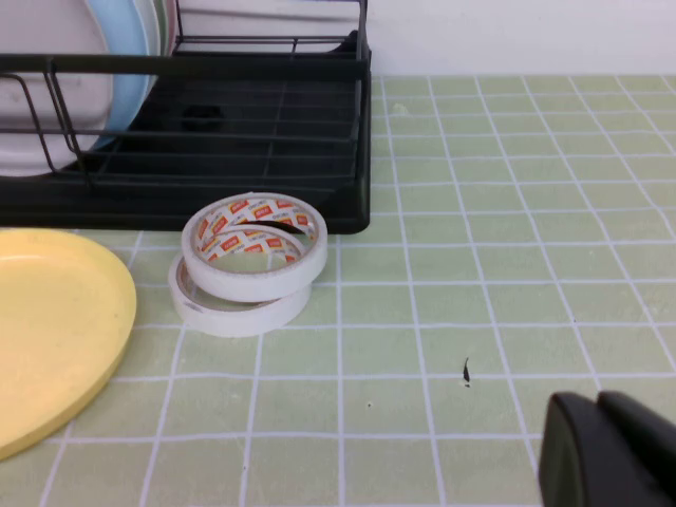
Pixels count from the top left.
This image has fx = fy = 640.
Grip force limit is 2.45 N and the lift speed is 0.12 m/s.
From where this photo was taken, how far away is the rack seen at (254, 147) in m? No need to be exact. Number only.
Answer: 0.52
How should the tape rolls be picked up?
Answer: One at a time, top roll first.
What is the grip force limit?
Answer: The grip force limit is 2.45 N.
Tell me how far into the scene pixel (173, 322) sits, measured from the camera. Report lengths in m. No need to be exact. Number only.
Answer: 0.41
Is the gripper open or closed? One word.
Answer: Closed
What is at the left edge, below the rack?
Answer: It is a round yellow plate.
